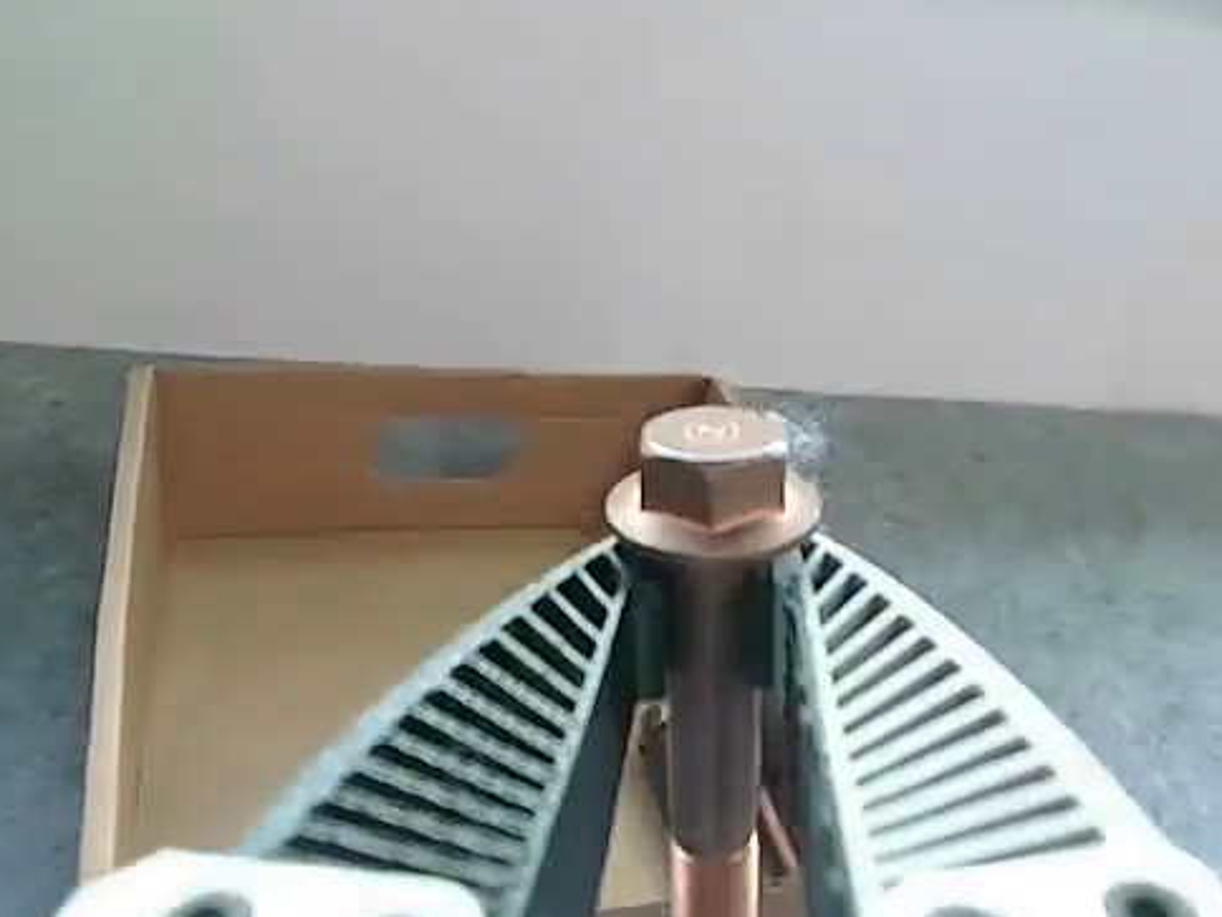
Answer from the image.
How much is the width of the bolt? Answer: 15 mm
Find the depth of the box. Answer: 369 mm
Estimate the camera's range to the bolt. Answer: 112 mm
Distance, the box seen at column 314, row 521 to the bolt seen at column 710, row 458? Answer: 293 mm
